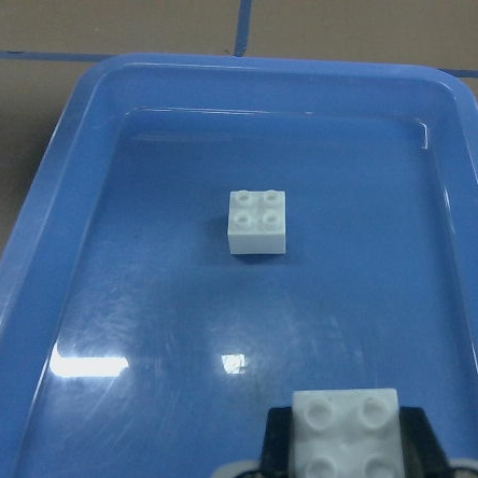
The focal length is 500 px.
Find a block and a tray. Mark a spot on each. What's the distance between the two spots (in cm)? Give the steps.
Block: pixel (257, 212), depth: about 28.4 cm
Tray: pixel (132, 350), depth: about 25.3 cm
Gap across the image: about 9.4 cm
Depth gap = 28.4 - 25.3 = 3.1 cm
Distance = sqrt(gap across the image^2 + depth gap^2) = sqrt(9.4^2 + 3.1^2) = 9.9 cm
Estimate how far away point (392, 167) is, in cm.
33.9
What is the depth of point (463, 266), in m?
0.29
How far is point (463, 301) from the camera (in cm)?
27.8
